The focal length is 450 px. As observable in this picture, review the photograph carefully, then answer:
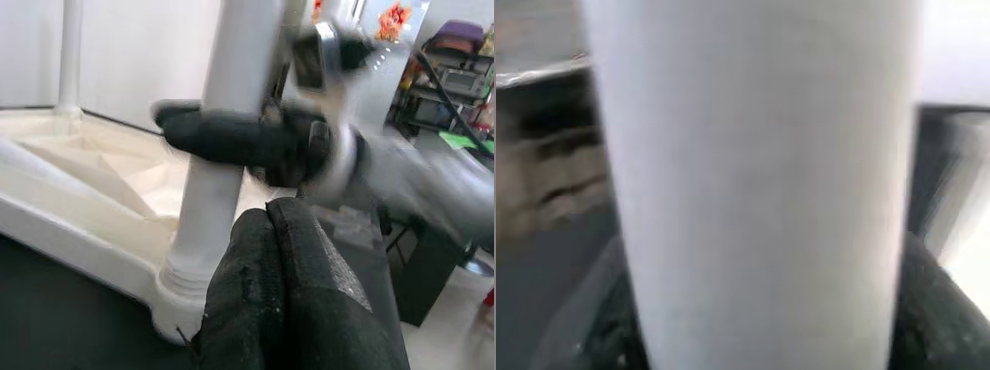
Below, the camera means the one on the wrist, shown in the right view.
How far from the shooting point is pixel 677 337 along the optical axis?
56 mm

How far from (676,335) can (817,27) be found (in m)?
0.040

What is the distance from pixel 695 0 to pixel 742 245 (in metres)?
0.028

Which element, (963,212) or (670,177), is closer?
(670,177)

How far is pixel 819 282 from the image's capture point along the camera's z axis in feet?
0.181

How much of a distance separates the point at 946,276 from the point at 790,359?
2.8 centimetres

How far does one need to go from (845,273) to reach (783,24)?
0.030 metres

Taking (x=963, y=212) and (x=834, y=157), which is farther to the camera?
(x=963, y=212)

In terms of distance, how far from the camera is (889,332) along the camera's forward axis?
2.42 inches

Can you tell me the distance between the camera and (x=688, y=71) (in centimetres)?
4.9

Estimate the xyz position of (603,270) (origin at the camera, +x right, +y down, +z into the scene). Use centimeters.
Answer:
(-2.1, 1.3, 6.6)

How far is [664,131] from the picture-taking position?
0.052 meters

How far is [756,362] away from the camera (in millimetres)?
54

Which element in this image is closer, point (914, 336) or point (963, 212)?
point (914, 336)

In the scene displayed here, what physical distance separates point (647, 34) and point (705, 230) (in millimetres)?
24

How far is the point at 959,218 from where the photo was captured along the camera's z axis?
0.293m

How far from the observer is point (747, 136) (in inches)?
2.02

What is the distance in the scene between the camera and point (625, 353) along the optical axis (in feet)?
0.189

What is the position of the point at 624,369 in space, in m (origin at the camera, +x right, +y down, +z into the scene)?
(-0.015, 0.024, 0.058)

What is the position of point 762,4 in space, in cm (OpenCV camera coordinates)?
(0.2, -1.9, 4.7)
